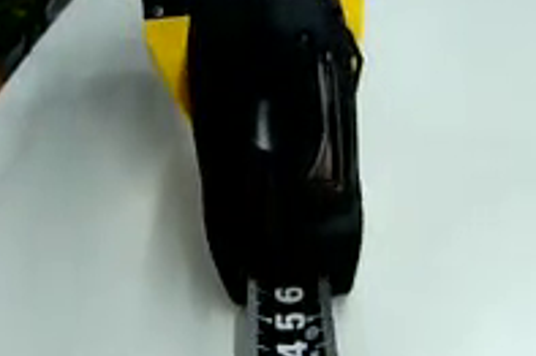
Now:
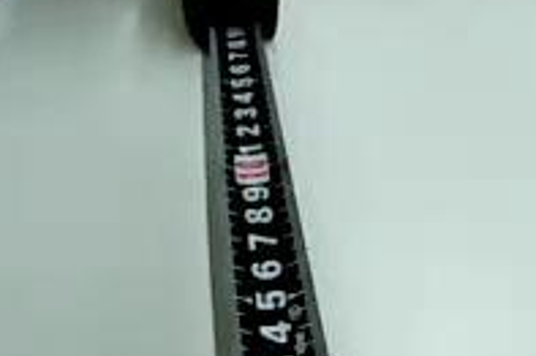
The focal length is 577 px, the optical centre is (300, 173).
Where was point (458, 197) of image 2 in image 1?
out of view
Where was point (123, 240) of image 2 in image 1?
out of view
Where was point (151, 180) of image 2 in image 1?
out of view
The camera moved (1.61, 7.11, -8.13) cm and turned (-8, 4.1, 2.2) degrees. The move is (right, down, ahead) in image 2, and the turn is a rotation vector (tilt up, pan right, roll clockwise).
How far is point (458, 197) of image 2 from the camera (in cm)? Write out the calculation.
Match in image 1: out of view, so can't triangulate
Depth by eye ≈ 19.2 cm
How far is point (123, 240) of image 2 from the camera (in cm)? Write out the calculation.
Match in image 1: out of view, so can't triangulate
Depth by eye ≈ 18.3 cm
